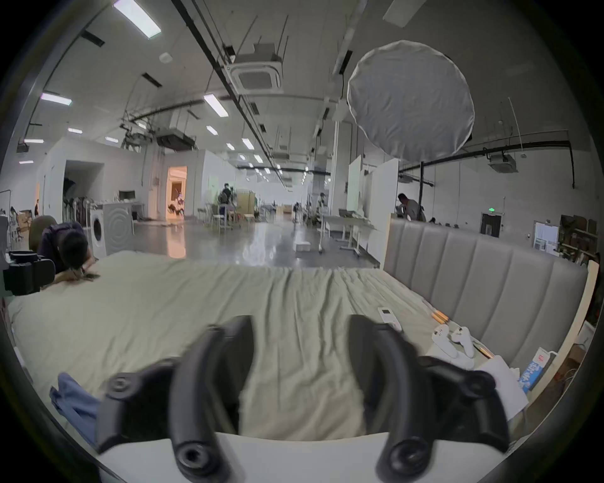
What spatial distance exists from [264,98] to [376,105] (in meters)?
6.465

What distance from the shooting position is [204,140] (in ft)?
20.243

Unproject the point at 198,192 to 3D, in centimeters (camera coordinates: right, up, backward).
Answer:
(-412.5, 196.0, -618.2)

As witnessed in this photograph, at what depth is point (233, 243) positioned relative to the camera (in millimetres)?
3785

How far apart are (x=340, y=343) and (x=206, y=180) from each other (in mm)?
7682

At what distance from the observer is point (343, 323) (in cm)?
54.6

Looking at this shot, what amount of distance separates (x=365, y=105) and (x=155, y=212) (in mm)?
8129

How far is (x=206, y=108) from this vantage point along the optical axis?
15.700 ft

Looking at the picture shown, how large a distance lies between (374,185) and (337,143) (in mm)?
3195

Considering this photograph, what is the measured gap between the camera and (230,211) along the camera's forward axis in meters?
5.728

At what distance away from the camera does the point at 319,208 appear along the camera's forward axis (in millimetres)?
7190

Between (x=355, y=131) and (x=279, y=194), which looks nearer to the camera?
(x=355, y=131)

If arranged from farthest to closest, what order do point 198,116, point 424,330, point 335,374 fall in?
point 198,116 → point 424,330 → point 335,374

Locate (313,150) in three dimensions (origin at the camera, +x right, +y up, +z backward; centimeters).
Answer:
(50.9, 404.4, -721.7)

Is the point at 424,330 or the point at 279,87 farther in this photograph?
the point at 279,87

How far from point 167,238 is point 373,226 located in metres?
4.645

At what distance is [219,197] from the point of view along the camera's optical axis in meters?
5.845

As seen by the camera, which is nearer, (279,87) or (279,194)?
(279,87)

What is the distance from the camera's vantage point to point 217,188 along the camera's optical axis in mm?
7101

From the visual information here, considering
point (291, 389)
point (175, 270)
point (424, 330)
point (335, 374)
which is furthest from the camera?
point (175, 270)

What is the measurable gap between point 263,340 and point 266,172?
751.4cm

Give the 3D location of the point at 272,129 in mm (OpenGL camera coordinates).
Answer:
(-1330, 5043, -6932)

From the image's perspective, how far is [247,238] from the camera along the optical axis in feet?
14.102
